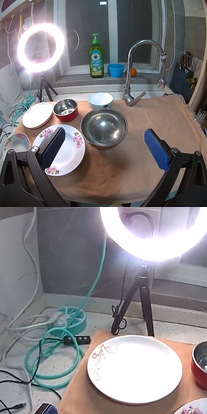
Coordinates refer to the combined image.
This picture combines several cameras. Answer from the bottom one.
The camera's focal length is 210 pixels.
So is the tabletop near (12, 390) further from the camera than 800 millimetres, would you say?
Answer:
Nope
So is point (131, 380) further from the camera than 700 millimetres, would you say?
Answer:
Nope
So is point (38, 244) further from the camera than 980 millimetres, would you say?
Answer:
Nope
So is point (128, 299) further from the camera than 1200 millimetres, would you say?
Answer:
Nope
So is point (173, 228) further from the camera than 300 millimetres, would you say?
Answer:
Yep
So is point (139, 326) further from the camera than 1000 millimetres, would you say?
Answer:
Nope
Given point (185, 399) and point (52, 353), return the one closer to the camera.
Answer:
point (185, 399)
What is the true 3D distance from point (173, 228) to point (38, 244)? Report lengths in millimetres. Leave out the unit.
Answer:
421
